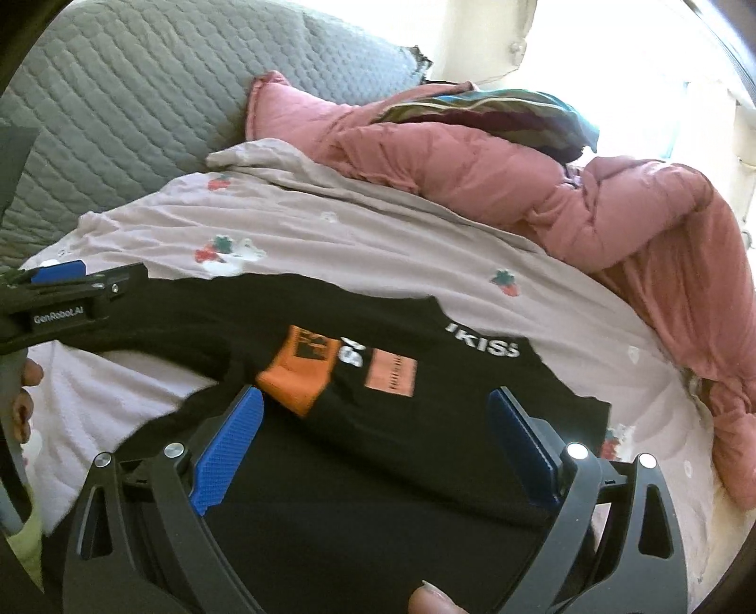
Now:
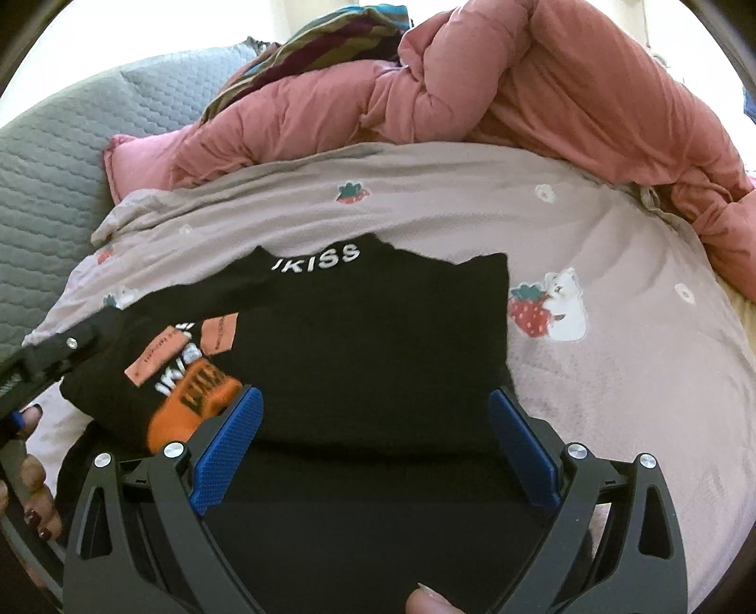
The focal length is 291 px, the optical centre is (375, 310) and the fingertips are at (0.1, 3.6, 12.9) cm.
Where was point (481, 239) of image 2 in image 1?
[587, 376]
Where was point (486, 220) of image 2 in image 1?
[594, 363]
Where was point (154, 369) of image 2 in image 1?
[314, 373]
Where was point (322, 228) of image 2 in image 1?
[485, 308]
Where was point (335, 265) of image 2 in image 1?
[501, 356]
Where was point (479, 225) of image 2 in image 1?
[589, 364]
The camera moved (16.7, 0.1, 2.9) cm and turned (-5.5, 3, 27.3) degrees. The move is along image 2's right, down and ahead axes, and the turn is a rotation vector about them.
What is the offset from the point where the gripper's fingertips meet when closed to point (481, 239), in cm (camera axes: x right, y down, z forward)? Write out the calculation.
Same point in image 1: (587, 376)
Lens distortion: too large to triangulate
Estimated depth ~ 29.7 cm
Right of the camera ~ 11.6 cm
Down from the camera ~ -7.8 cm
Offset = (right, down, depth) - fingertips = (11.6, -7.8, 29.7) - (0.1, 3.6, 12.9) = (11.5, -11.4, 16.8) cm
Between the fingers? no
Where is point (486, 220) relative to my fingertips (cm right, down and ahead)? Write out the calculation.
Same point in image 1: (594, 363)
Lens distortion: too large to triangulate
Estimated depth ~ 31.6 cm
Right of the camera ~ 13.2 cm
Down from the camera ~ -10.6 cm
Offset = (right, down, depth) - fingertips = (13.2, -10.6, 31.6) - (0.1, 3.6, 12.9) = (13.1, -14.2, 18.7) cm
Between the fingers? no
